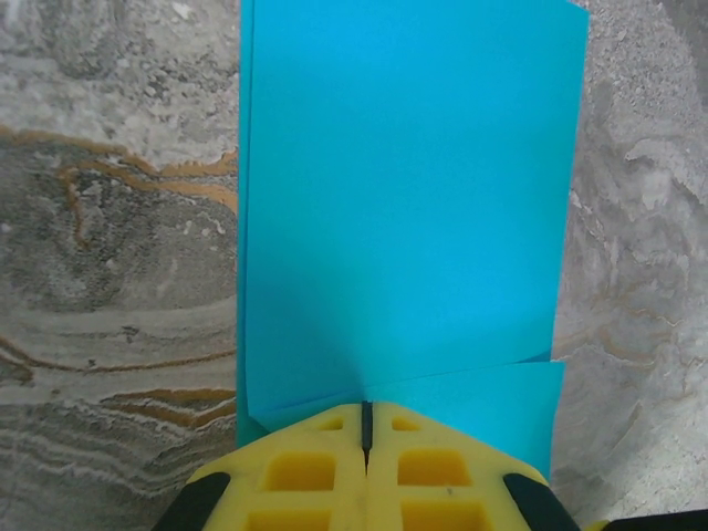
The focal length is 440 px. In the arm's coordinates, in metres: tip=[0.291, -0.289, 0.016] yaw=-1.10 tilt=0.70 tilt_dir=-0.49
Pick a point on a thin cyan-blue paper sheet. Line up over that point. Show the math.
Thin cyan-blue paper sheet: at (409, 126)
Going straight down, the gripper lands at: (357, 424)
Offset right in the picture ~ 0.010 m
Offset up in the picture ~ 0.064 m
Picture right, in the arm's axes = (cos(yaw), sin(yaw)) = (cos(-1.10), sin(-1.10)) = (0.454, -0.891)
Picture up, in the arm's axes = (-sin(yaw), cos(yaw)) = (0.891, 0.454)
Move = offset right * picture right + offset up * picture up = 0.010 * (0.454, -0.891) + 0.064 * (0.891, 0.454) = (0.062, 0.020) m
Target = tip + move = (0.291, -0.289) + (0.062, 0.020) = (0.353, -0.269) m
Distance to move = sqrt(0.062**2 + 0.020**2) = 0.065 m
Lined up already (within 0.02 m)? 0.065 >= 0.02, so no
